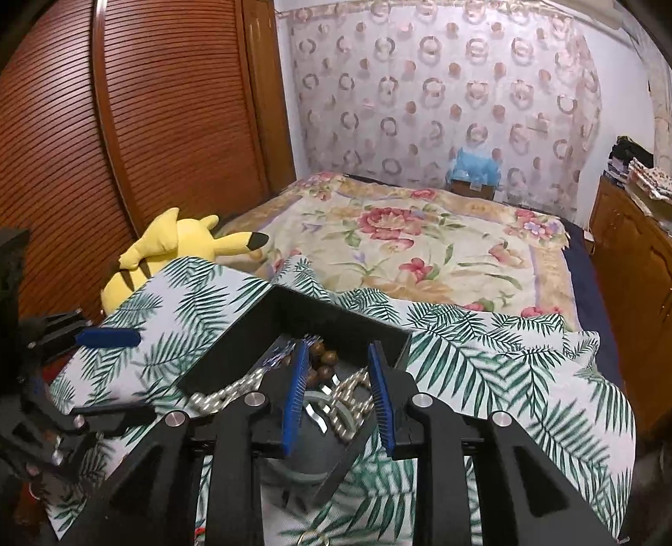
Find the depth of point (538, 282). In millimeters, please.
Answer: Close to 659 mm.
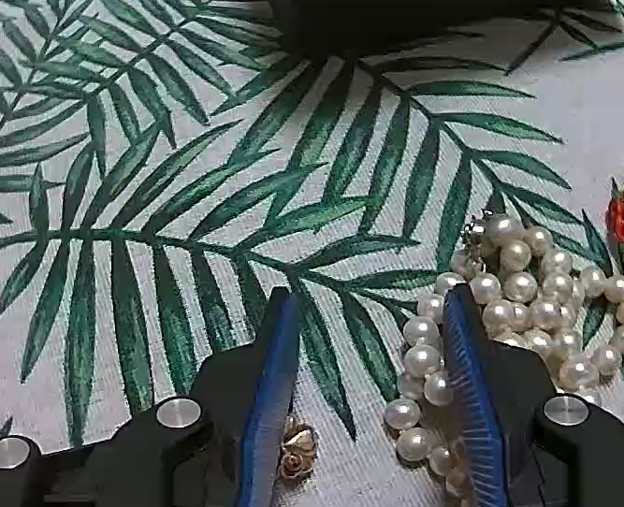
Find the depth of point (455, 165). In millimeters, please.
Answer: Close to 153 mm.
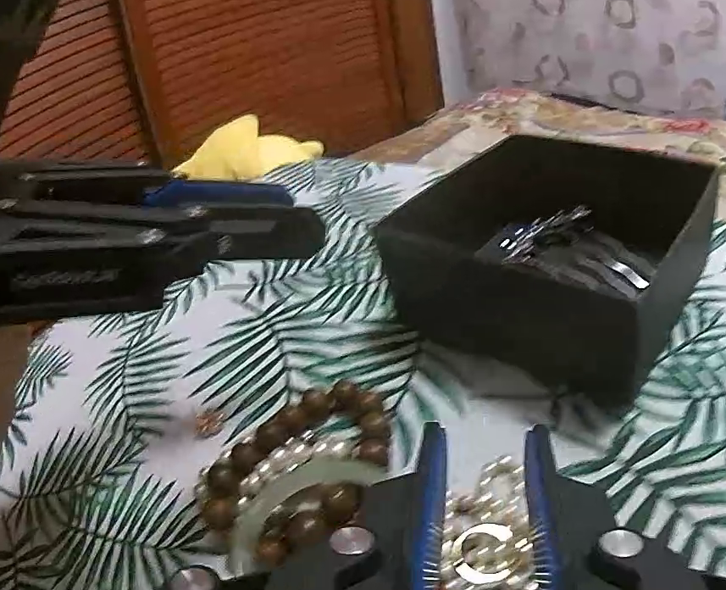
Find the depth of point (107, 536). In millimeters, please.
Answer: Close to 203 mm.
